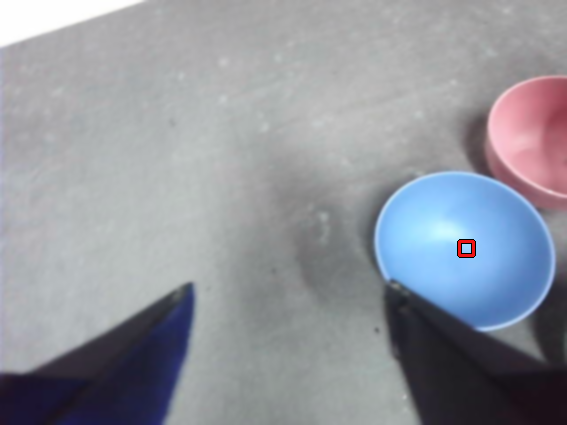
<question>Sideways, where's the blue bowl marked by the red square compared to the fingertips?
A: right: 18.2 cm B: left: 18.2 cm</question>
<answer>A: right: 18.2 cm</answer>
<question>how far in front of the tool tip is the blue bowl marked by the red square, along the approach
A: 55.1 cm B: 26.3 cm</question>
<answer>B: 26.3 cm</answer>
